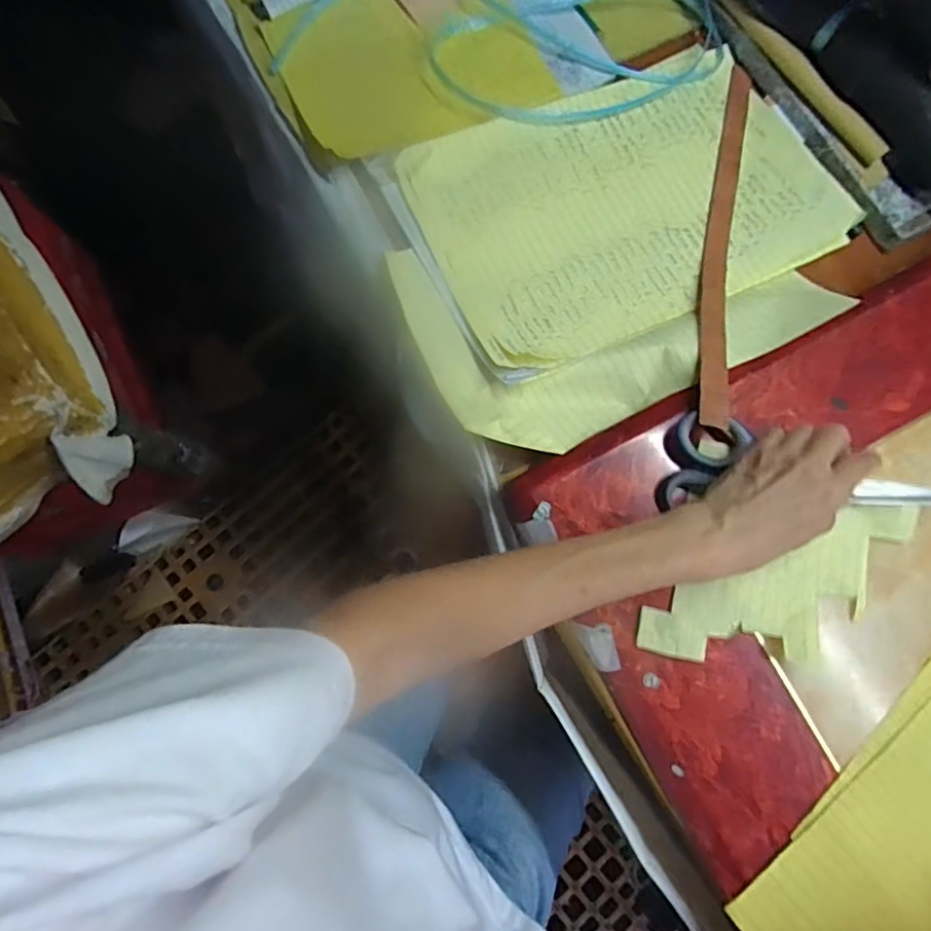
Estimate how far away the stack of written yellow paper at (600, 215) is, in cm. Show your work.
Edge pixels: (443, 275), (803, 142)
True size ~ 32.2 cm
Size in the image = sqrt((803 - 443)**2 + (275 - 142)**2) = 384 px
Focal length ~ 610 px
Distance = focal length * true size / size in the image = 610 * 32.2 / 384 = 51.2 cm
